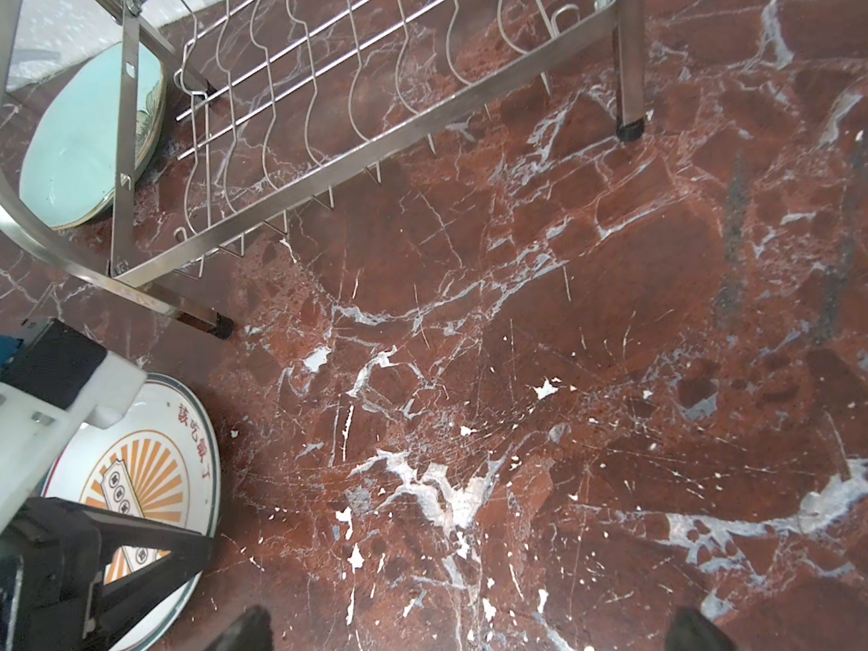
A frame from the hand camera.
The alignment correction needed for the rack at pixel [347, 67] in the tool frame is 9.2 centimetres left and 13.2 centimetres up.
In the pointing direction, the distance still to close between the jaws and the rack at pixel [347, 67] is 37.4 centimetres.
